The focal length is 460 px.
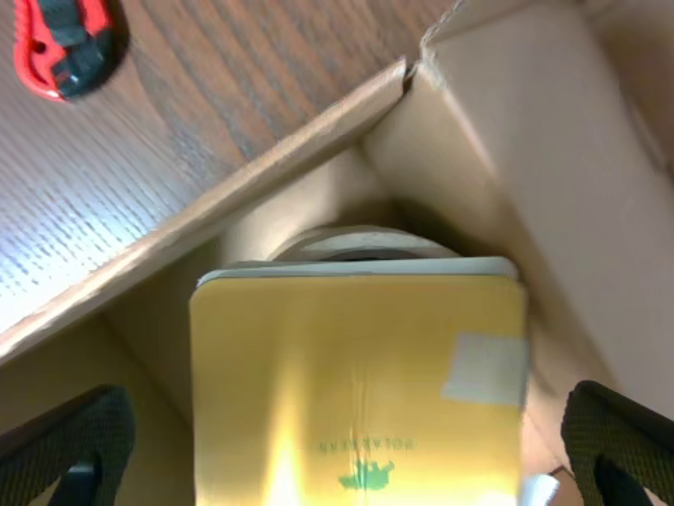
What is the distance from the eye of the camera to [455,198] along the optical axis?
0.13 m

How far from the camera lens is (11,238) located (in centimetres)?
18.7

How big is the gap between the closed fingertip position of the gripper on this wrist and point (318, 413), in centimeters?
1.3

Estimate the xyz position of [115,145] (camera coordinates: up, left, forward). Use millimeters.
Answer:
(44, 90, 186)

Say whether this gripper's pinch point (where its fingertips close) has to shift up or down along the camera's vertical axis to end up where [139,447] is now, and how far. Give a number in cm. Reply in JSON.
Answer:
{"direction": "down", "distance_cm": 3.4}

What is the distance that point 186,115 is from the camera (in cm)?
18.7

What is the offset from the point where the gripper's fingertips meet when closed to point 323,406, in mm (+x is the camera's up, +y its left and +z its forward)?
(-1, 5, 12)

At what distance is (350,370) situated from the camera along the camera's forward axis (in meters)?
0.11

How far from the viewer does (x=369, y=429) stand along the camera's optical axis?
109 mm

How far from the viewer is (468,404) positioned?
11.1 centimetres

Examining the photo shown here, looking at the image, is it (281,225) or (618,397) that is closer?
(618,397)

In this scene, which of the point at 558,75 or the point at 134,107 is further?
the point at 134,107

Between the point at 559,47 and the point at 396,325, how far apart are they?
11.3 centimetres

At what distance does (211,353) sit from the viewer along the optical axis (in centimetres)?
10.3

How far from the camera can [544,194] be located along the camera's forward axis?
0.11m

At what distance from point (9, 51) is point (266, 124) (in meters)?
0.10

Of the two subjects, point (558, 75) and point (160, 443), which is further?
point (160, 443)

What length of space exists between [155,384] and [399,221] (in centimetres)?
12.6

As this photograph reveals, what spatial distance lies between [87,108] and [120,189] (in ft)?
0.11

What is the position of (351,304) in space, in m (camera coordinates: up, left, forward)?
(-0.012, -0.003, 0.105)

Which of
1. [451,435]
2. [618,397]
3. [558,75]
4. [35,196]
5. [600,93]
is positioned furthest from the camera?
[35,196]

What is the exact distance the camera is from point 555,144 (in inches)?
4.88

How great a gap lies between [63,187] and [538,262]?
180mm

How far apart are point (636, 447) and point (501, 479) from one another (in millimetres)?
50

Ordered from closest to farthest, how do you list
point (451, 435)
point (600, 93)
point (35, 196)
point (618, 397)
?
1. point (618, 397)
2. point (451, 435)
3. point (600, 93)
4. point (35, 196)

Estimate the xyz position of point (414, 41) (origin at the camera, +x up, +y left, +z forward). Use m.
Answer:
(0.089, -0.033, 0.191)

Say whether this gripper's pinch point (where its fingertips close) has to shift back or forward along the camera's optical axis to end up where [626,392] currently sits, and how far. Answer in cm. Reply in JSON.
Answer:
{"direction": "forward", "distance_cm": 1.8}
